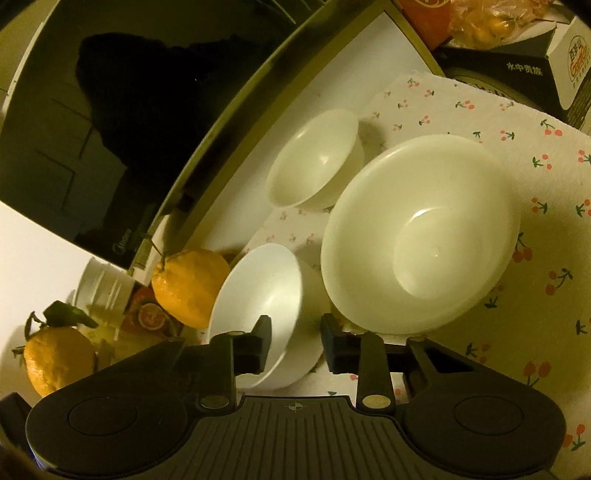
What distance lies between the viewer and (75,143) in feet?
0.61

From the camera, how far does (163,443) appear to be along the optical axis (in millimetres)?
40

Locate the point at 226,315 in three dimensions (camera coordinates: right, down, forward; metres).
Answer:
(-0.058, 0.050, 0.221)

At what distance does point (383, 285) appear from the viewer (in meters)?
0.16

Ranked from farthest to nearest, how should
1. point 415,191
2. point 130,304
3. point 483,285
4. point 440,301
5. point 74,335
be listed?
point 130,304 → point 74,335 → point 415,191 → point 440,301 → point 483,285

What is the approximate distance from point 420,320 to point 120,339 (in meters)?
0.33

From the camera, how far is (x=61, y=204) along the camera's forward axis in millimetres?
216

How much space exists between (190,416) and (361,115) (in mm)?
306

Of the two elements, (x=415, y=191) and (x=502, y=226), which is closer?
(x=502, y=226)

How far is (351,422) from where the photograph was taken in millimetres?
50

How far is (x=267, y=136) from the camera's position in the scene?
29.0 cm

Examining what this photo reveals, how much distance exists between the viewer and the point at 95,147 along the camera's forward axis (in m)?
0.20

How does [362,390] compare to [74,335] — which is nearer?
[362,390]

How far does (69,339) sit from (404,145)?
1.137 feet

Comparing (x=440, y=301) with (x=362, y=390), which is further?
(x=440, y=301)

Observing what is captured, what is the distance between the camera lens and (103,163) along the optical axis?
0.694 ft

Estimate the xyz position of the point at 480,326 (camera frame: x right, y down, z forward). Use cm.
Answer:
(9.3, 3.6, 11.4)

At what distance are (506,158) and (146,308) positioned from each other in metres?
0.41

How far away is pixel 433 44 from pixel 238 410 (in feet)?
1.84

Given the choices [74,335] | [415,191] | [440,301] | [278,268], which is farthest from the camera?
[74,335]

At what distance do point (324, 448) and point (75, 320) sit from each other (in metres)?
0.33

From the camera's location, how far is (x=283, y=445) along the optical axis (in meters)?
0.04

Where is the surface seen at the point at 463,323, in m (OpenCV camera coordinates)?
(0.087, 0.036, 0.122)
